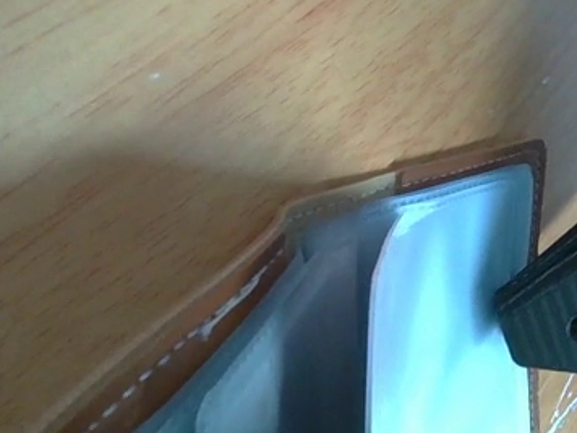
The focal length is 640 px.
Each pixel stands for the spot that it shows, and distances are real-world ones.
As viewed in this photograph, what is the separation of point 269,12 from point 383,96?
0.03m

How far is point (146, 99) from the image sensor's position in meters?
0.09

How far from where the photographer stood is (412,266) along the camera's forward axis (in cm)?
13.0

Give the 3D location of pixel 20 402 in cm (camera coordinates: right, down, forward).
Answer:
(-3.6, 2.5, 8.7)

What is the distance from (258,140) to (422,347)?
0.204 feet

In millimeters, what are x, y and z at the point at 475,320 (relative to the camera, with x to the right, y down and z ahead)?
(45, 25, 147)

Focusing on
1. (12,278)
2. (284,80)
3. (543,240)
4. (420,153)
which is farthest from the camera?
(543,240)

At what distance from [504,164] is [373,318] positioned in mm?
55

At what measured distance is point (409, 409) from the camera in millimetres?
137

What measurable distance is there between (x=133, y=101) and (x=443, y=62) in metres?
0.07

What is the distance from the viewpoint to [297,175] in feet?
0.36

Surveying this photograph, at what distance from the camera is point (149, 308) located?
0.318 ft

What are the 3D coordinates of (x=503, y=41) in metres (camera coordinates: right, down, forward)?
(0.049, -0.040, 0.142)

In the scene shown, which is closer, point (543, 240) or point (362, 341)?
point (362, 341)

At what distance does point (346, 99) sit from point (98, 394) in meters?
0.06

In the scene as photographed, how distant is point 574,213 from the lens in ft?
0.60

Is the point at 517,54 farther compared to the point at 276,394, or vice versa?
the point at 517,54

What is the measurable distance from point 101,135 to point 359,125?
0.05m

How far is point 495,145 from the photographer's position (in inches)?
5.86

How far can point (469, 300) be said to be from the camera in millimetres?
145

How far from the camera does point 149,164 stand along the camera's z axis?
0.09 meters

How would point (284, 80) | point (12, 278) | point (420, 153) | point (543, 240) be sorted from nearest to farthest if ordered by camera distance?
point (12, 278) < point (284, 80) < point (420, 153) < point (543, 240)

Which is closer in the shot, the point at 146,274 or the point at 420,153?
the point at 146,274
